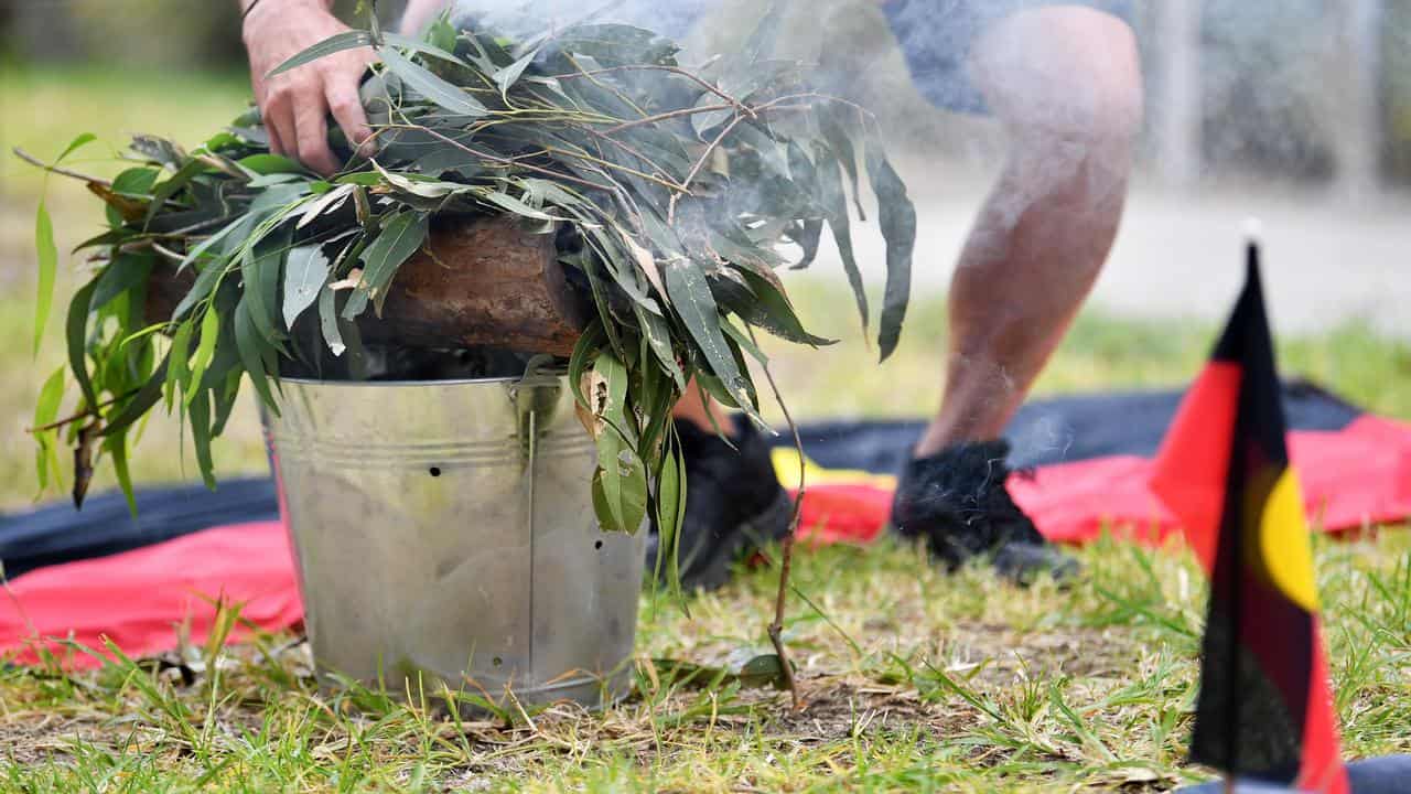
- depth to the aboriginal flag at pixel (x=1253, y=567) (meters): 1.23
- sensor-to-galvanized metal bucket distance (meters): 1.58
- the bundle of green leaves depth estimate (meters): 1.56
